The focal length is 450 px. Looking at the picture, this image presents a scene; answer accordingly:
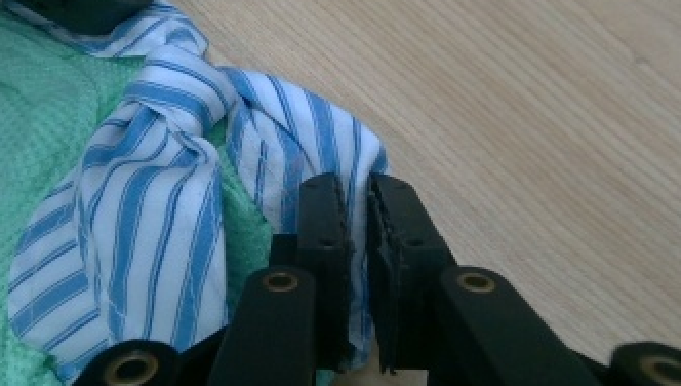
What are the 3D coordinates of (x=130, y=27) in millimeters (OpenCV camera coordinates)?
(-53, -42, 108)

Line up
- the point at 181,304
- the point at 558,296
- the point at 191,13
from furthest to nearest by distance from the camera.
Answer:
the point at 191,13
the point at 558,296
the point at 181,304

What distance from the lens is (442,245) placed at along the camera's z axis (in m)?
0.07

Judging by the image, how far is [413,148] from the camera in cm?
12.1

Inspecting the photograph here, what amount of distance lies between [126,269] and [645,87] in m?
0.14

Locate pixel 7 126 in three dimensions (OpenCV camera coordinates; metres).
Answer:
(-0.092, -0.018, 0.117)

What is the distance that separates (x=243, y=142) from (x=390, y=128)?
4.4 centimetres

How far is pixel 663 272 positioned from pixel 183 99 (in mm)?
120

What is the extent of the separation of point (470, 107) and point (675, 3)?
0.07 m

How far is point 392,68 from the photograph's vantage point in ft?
0.42

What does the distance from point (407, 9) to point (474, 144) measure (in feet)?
0.15

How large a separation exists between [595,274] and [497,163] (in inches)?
1.40

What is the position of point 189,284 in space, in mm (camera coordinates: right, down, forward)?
(-28, 17, 81)

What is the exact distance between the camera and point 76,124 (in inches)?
3.93

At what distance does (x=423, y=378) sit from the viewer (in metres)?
0.10

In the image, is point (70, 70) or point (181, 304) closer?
point (181, 304)

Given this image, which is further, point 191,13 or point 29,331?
point 191,13

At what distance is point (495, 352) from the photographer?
0.06 m

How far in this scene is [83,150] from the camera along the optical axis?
0.10 meters

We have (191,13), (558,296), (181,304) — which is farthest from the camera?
(191,13)

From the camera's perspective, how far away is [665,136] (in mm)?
123

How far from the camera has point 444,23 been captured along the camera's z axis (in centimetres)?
13.2
